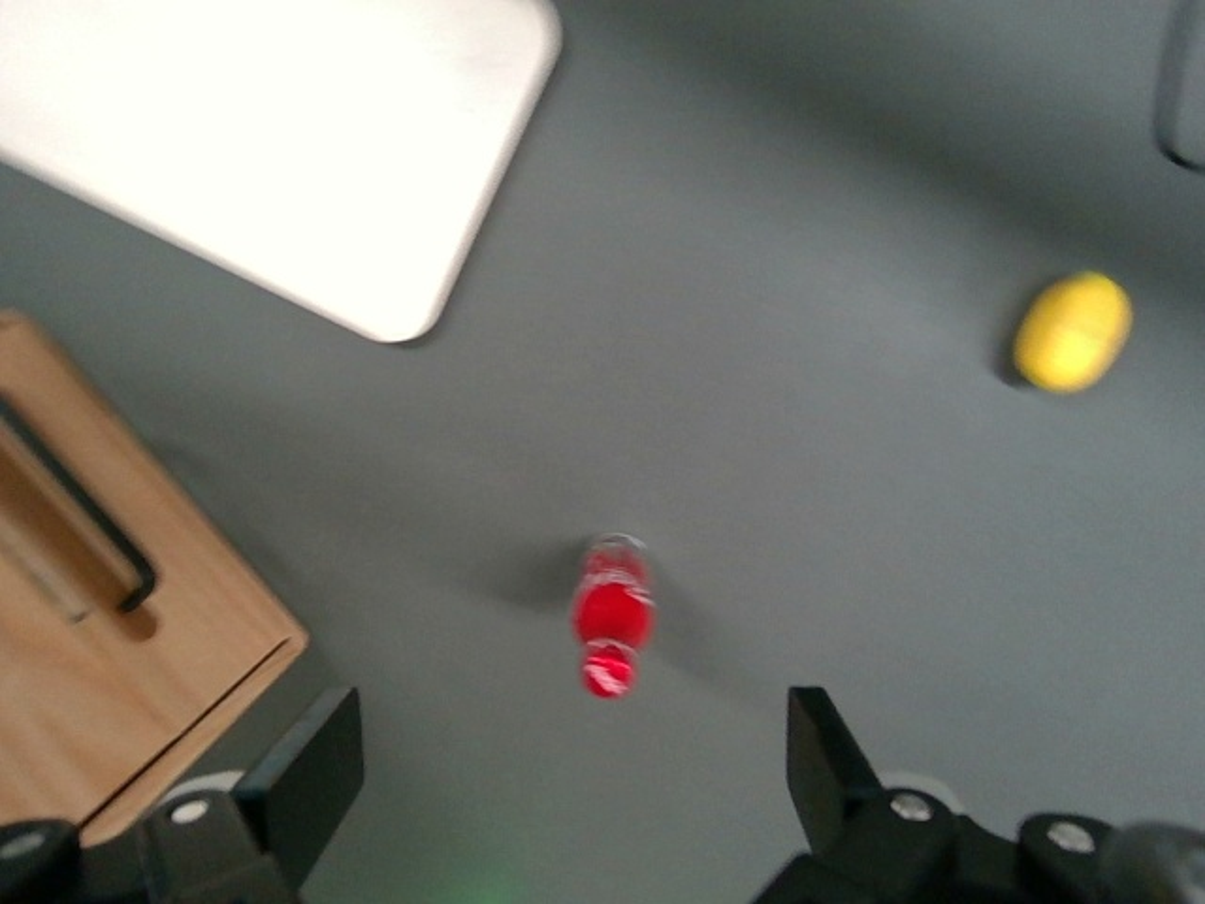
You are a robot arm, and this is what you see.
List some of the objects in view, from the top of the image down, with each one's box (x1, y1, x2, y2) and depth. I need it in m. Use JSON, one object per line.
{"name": "white tray", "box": [0, 0, 559, 341], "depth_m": 0.530}
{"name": "yellow lemon", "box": [1013, 271, 1132, 394], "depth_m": 0.505}
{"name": "wooden box", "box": [0, 313, 307, 842], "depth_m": 0.457}
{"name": "red bottle", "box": [572, 535, 655, 699], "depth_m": 0.463}

